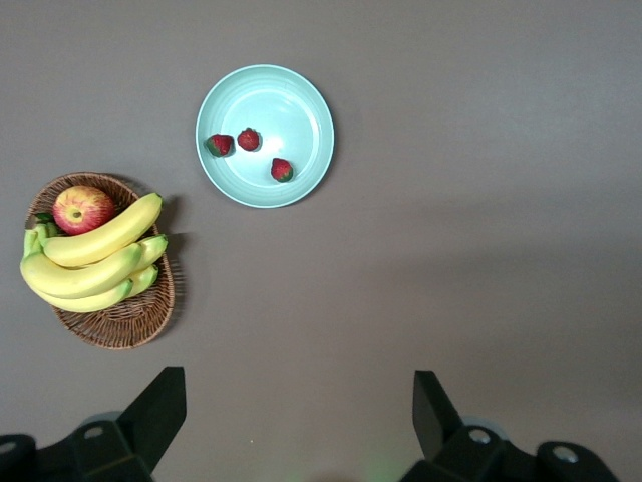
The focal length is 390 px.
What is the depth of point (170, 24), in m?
0.551
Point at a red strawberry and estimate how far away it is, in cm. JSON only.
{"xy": [282, 170], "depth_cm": 55.0}
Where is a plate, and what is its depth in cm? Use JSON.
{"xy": [271, 99], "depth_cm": 56.2}
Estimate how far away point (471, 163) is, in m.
0.575
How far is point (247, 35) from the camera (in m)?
0.551
